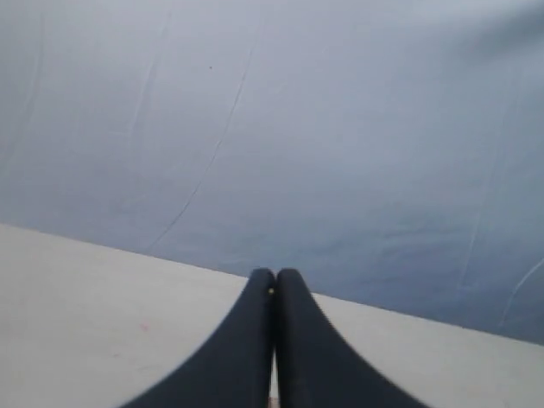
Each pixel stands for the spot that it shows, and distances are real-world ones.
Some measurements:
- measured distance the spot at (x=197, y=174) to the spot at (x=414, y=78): 0.461 m
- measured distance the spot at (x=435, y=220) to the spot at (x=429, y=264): 0.099 m
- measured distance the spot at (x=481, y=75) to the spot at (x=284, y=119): 0.387 m
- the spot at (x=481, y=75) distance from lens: 0.814 m
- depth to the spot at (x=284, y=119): 0.823 m
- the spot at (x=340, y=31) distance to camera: 0.779 m
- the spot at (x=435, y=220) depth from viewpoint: 0.899 m
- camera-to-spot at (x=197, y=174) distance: 0.841 m
